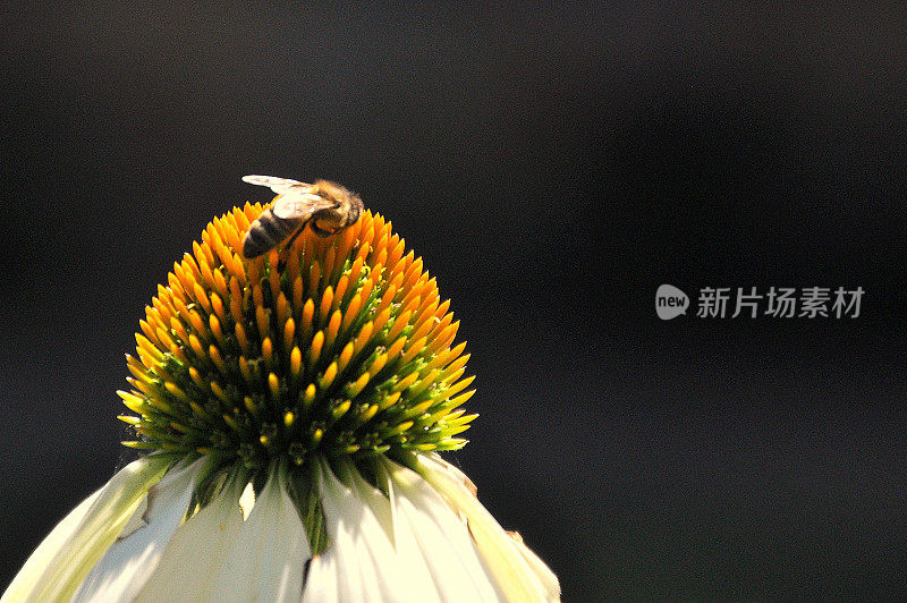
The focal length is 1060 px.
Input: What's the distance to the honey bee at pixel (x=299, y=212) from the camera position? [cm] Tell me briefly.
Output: I'd say 10.6 centimetres.
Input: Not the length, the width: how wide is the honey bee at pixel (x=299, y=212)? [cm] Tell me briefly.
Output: Close to 0.5 centimetres.
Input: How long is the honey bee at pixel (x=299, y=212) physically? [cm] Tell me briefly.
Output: close to 1.3 centimetres
